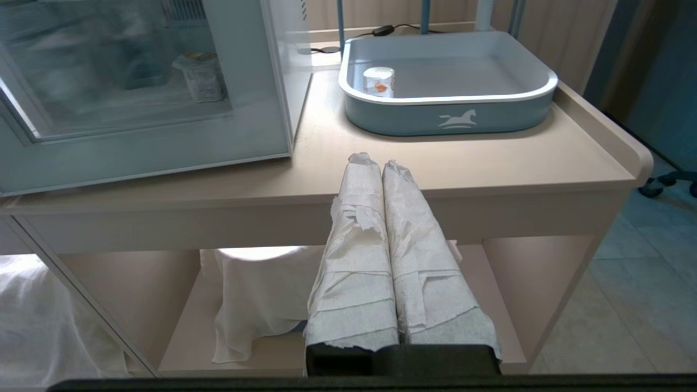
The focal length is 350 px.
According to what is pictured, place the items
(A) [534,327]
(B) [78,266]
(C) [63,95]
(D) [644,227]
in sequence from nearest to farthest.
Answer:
(C) [63,95]
(B) [78,266]
(A) [534,327]
(D) [644,227]

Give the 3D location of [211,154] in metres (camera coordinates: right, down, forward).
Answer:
(-0.192, -0.060, 0.493)

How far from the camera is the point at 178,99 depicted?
1.466 ft

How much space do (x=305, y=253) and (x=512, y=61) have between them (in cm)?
54.9

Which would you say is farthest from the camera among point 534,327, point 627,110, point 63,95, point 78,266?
point 627,110

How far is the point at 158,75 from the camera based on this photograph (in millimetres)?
429

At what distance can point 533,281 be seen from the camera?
0.717 meters

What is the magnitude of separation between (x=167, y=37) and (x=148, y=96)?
0.271ft

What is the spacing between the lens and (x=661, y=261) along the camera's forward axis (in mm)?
1392

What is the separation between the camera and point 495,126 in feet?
1.744

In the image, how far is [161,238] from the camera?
51.0 cm

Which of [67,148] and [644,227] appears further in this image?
[644,227]

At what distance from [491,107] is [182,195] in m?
0.441

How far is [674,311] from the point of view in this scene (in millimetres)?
1248

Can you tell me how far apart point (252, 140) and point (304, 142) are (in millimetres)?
93

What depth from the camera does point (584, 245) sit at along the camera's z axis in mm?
550

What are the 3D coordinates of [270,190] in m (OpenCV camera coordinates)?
(-0.103, -0.010, 0.460)

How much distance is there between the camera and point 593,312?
1252 mm

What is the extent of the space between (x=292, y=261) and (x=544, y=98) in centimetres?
52.1

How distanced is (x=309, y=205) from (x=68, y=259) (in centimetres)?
42.1

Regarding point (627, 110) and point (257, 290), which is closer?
point (257, 290)

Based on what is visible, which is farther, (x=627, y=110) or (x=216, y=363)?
(x=627, y=110)

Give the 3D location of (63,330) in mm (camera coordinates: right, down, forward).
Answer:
(-623, 287, 775)
